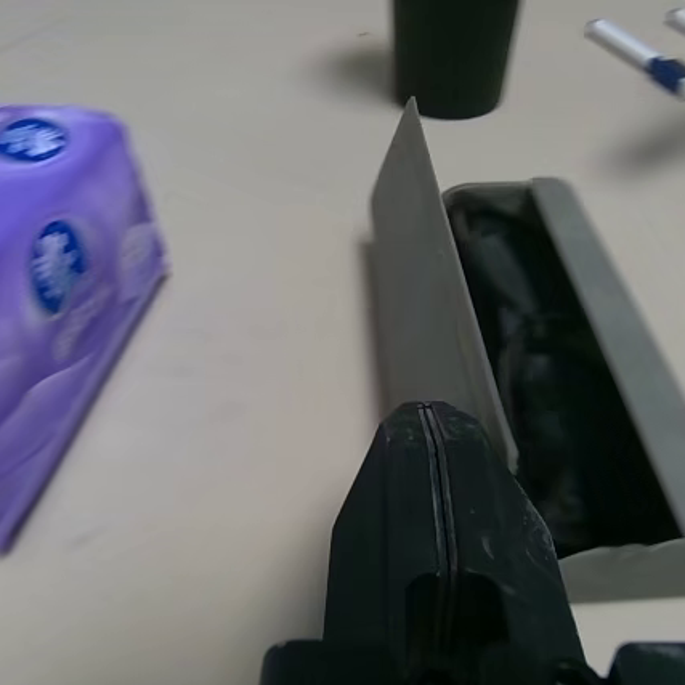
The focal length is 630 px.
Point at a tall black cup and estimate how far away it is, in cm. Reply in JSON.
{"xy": [451, 44], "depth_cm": 30.1}
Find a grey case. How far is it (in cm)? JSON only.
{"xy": [433, 360], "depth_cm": 15.3}
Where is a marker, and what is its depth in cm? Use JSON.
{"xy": [669, 72], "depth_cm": 35.3}
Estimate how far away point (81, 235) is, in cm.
17.6
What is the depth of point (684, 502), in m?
0.137
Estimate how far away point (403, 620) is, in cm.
7.0
